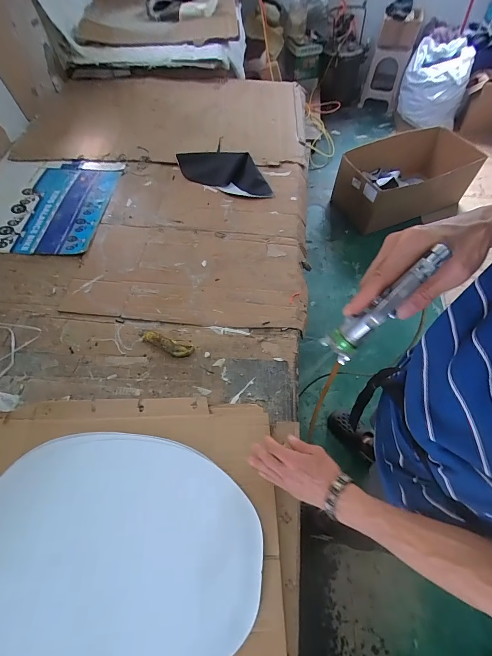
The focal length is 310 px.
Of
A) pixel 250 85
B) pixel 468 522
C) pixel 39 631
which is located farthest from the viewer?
pixel 250 85

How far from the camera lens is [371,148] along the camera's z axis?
2.009 m

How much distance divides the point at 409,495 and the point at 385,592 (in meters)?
1.003

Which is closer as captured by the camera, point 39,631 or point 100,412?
point 39,631

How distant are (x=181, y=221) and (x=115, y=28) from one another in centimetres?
164.5

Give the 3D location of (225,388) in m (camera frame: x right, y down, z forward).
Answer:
(-0.049, 0.142, 0.724)

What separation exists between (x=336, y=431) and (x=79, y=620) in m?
1.108

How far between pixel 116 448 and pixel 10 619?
252 millimetres

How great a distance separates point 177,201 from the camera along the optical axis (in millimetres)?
1097

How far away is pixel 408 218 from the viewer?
206.5cm

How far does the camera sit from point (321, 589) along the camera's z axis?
43.54 inches

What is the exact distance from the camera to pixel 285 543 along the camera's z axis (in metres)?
0.546

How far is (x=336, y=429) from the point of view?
1.354 meters

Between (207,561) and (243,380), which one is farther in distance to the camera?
(243,380)

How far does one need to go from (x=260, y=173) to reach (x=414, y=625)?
1679mm

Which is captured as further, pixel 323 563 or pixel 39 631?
pixel 323 563

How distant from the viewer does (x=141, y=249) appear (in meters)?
0.968

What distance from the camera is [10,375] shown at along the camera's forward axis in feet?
2.399

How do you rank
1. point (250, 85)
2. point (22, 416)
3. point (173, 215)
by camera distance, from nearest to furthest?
point (22, 416), point (173, 215), point (250, 85)

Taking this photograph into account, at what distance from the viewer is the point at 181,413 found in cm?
64.3

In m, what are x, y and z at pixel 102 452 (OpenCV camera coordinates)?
(-0.271, 0.234, 0.582)

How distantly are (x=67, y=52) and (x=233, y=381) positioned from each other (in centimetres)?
193.1

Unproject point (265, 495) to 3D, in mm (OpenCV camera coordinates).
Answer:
(37, 313, 578)
